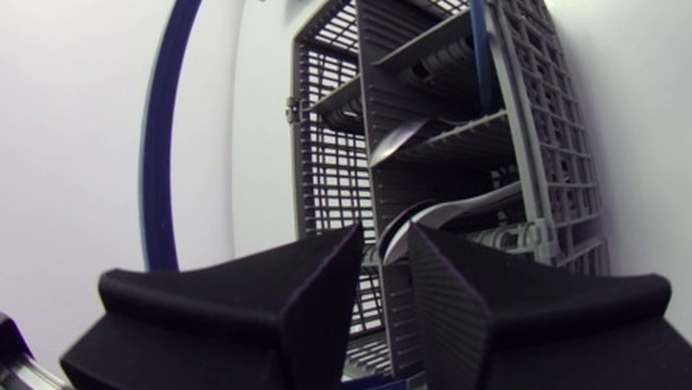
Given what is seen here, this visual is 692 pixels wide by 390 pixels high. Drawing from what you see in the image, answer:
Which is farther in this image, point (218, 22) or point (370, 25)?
point (218, 22)

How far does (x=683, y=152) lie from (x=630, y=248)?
2.56 inches

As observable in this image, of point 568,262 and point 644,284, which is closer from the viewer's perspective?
point 644,284

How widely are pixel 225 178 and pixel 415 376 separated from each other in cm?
62.6

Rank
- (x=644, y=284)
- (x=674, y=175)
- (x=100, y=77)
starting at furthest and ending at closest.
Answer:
(x=100, y=77) → (x=674, y=175) → (x=644, y=284)

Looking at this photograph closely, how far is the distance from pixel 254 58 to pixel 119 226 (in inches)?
16.10

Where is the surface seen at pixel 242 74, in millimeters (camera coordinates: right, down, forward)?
(-220, -243, 681)

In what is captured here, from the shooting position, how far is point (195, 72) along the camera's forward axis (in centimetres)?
68.4

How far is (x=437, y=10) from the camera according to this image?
206 mm

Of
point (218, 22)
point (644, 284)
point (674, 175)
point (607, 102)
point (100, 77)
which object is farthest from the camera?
point (218, 22)

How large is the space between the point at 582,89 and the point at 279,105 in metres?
0.43

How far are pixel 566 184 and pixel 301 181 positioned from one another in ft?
0.50

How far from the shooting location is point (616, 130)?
0.16 meters

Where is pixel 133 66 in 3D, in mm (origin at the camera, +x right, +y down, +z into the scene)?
(-446, -240, 596)

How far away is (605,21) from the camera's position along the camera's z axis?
6.28 inches

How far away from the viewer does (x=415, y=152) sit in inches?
6.04

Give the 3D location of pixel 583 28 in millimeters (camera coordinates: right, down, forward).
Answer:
(155, -104, 173)

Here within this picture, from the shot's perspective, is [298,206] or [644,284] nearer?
[644,284]

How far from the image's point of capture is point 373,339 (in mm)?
216

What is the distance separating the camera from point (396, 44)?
0.613 feet

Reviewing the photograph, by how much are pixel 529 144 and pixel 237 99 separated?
675mm

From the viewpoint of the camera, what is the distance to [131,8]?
1.953 ft

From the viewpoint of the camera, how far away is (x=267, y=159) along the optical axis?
1.780 ft
